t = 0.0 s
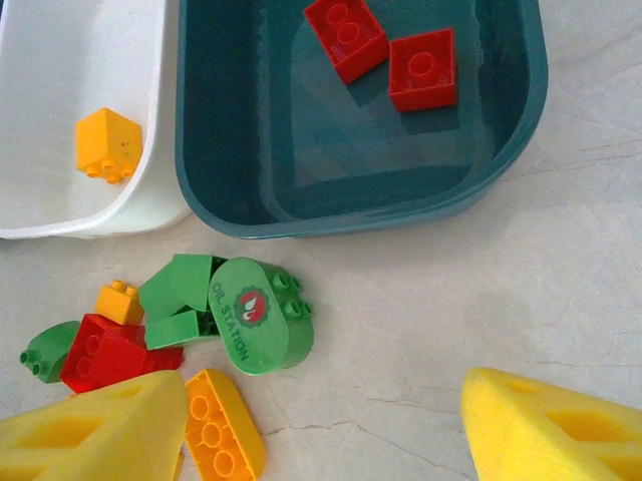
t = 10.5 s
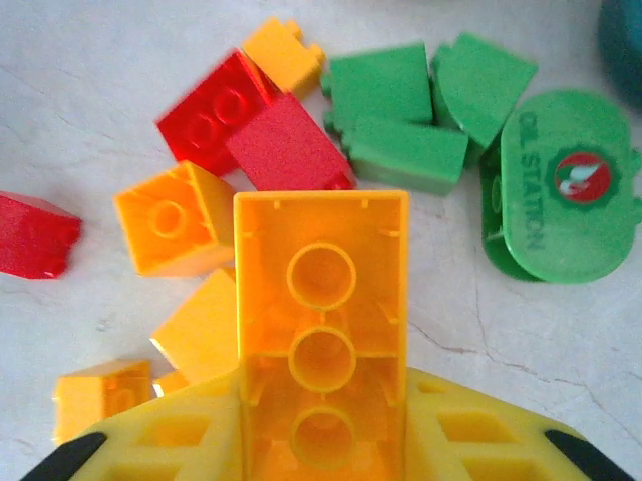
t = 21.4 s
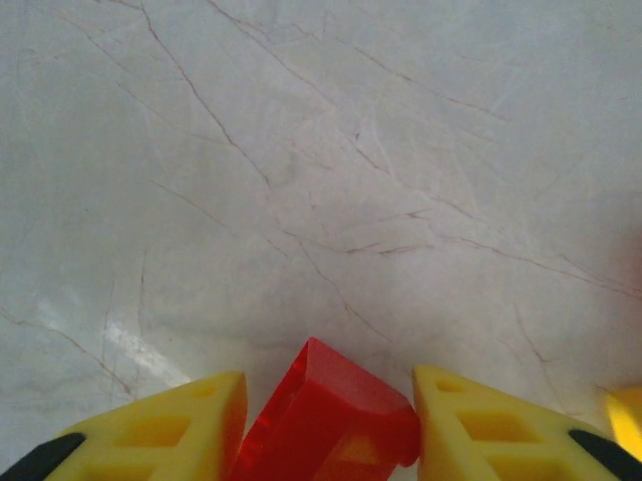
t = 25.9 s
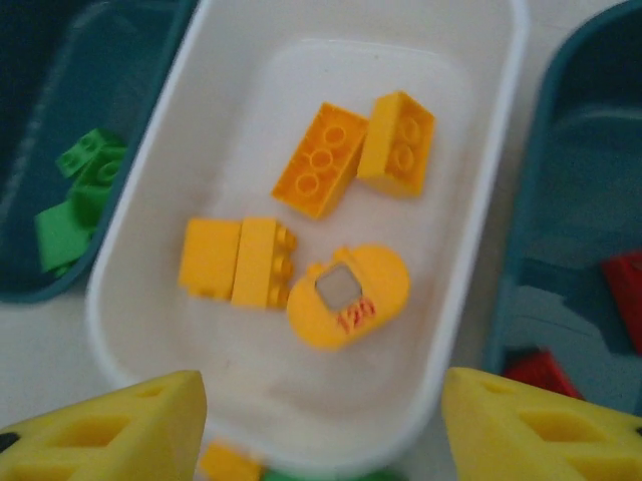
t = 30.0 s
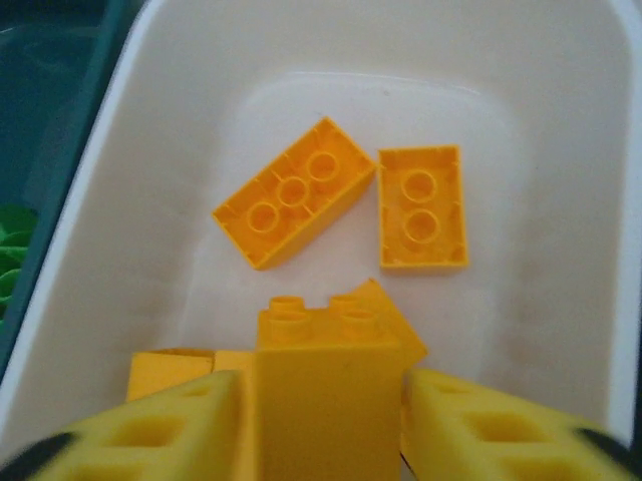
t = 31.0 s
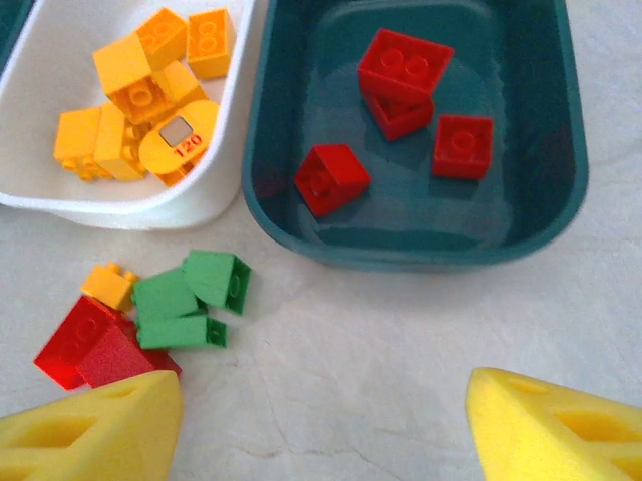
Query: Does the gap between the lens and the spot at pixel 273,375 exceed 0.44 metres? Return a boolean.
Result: False
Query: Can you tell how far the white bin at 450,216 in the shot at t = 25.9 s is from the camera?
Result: The range from the camera to the white bin at 450,216 in the shot at t = 25.9 s is 0.214 metres.
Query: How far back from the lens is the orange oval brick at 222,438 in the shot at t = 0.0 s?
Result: The orange oval brick at 222,438 in the shot at t = 0.0 s sits 0.208 metres from the camera.
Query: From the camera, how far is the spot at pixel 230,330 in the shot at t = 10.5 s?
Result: The range from the camera to the spot at pixel 230,330 in the shot at t = 10.5 s is 0.140 metres.
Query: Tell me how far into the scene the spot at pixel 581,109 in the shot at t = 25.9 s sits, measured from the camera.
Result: From where the picture was taken, the spot at pixel 581,109 in the shot at t = 25.9 s is about 0.211 metres away.
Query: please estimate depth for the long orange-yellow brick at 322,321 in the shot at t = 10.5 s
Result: The image puts the long orange-yellow brick at 322,321 in the shot at t = 10.5 s at a depth of 0.080 metres.
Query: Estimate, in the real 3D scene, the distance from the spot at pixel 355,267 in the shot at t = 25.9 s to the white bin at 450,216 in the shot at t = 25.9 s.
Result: As the crow flies, the spot at pixel 355,267 in the shot at t = 25.9 s to the white bin at 450,216 in the shot at t = 25.9 s is 0.063 metres.
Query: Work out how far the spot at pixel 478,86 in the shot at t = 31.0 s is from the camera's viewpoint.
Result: As far as I can tell, the spot at pixel 478,86 in the shot at t = 31.0 s is 0.271 metres from the camera.
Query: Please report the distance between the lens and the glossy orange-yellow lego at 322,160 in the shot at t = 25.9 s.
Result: The glossy orange-yellow lego at 322,160 in the shot at t = 25.9 s has a depth from the camera of 0.223 metres.
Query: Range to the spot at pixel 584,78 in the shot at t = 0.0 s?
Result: The depth of the spot at pixel 584,78 in the shot at t = 0.0 s is 0.190 metres.
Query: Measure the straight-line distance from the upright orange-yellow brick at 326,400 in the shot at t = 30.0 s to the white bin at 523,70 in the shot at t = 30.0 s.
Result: The upright orange-yellow brick at 326,400 in the shot at t = 30.0 s and the white bin at 523,70 in the shot at t = 30.0 s sit about 0.138 metres from each other.
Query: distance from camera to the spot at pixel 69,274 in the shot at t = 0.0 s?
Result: The image puts the spot at pixel 69,274 in the shot at t = 0.0 s at a depth of 0.312 metres.
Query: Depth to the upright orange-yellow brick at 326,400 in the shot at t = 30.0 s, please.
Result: The camera sees the upright orange-yellow brick at 326,400 in the shot at t = 30.0 s at a depth of 0.079 metres.
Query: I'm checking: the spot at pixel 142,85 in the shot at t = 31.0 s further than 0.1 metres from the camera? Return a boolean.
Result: True
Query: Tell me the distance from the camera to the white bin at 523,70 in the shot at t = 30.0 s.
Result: The z-distance from the camera to the white bin at 523,70 in the shot at t = 30.0 s is 0.145 metres.
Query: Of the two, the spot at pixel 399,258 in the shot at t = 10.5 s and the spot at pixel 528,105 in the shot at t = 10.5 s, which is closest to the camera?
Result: Between the spot at pixel 399,258 in the shot at t = 10.5 s and the spot at pixel 528,105 in the shot at t = 10.5 s, the one more in the foreground is the spot at pixel 399,258 in the shot at t = 10.5 s.
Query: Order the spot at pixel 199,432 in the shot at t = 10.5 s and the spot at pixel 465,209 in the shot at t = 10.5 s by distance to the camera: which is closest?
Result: Of the spot at pixel 465,209 in the shot at t = 10.5 s and the spot at pixel 199,432 in the shot at t = 10.5 s, the one nearer the lens is the spot at pixel 199,432 in the shot at t = 10.5 s.
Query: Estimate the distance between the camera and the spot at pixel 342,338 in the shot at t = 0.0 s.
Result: The distance from the camera to the spot at pixel 342,338 in the shot at t = 0.0 s is 0.215 metres.
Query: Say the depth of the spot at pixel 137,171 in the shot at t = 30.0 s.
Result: The distance from the camera to the spot at pixel 137,171 in the shot at t = 30.0 s is 0.146 metres.
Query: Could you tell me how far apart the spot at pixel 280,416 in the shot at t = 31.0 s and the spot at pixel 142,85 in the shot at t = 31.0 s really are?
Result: The direct distance between the spot at pixel 280,416 in the shot at t = 31.0 s and the spot at pixel 142,85 in the shot at t = 31.0 s works out to 0.220 metres.
